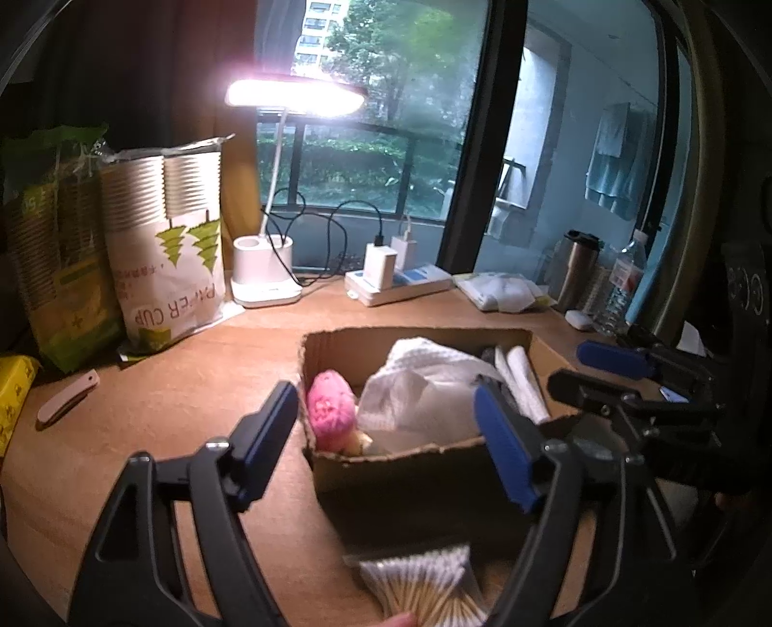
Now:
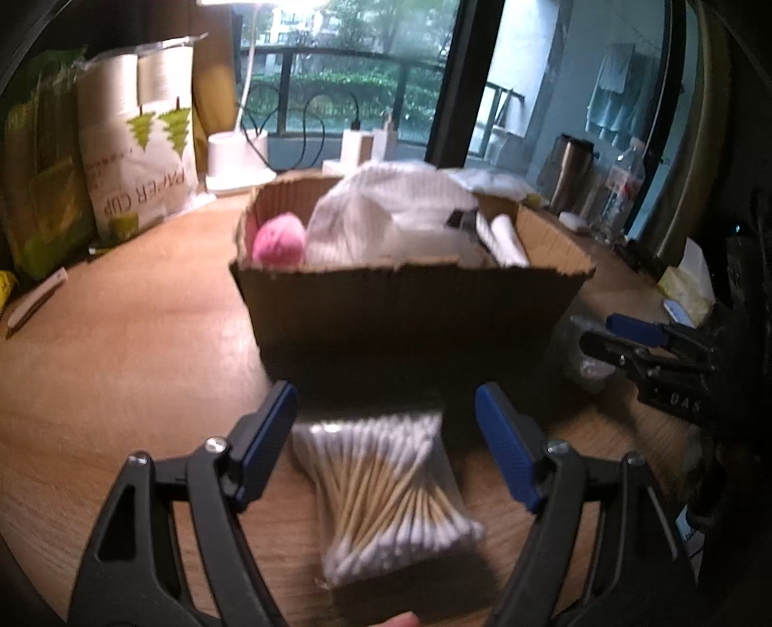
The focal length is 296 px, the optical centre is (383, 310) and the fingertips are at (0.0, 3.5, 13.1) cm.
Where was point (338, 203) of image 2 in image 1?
[387, 381]
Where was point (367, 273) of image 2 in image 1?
[418, 455]
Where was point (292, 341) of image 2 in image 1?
[346, 486]
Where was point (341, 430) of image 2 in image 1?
[398, 565]
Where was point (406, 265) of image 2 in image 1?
[449, 449]
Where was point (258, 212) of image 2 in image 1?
[306, 370]
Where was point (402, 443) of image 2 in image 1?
[444, 571]
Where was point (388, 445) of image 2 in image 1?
[434, 573]
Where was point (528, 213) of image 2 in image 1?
[540, 343]
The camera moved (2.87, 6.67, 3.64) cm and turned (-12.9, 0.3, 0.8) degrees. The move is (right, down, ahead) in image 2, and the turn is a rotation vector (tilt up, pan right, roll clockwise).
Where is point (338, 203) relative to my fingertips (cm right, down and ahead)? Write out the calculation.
Same point in image 1: (387, 381)
Lens distortion: small
With the camera's turn undone = (387, 381) rotated by (12.9, -0.3, -0.8) degrees = (386, 313)
Parallax in y = 313 - 203 = 110 px
Pixels from centre = 313 - 310 = 3 px
Depth = (focal length * move down - pixels from centre * move ahead) / parallax = (296 * 6.67 - 3 * 3.64) / 110 = (1974.32 - 10.92) / 110 = 1963.4 / 110 = 17.8 cm
Right of the camera ≈ -2.8 cm
Down from the camera ≈ -6.8 cm
Offset = (right, down, depth) - fingertips = (-2.8, -6.8, 17.8) - (0.0, 3.5, 13.1) = (-2.8, -10.3, 4.7) cm
If I closed now, would that point be between the fingertips? no
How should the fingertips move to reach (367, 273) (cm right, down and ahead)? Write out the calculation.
Same point in image 1: (418, 455)
Lens distortion: too large to triangulate
Depth by eye ≈ 14.1 cm
Right of the camera = (x - centre x) * depth / focal length = (367 - 383) * 14.1 / 296 = -0.8 cm
Down from the camera = (y - centre y) * depth / focal length = (273 - 310) * 14.1 / 296 = -1.8 cm
Offset = (right, down, depth) - fingertips = (-0.8, -1.8, 14.1) - (0.0, 3.5, 13.1) = (-0.8, -5.3, 1.0) cm
If I closed now, would that point be between the fingertips? no
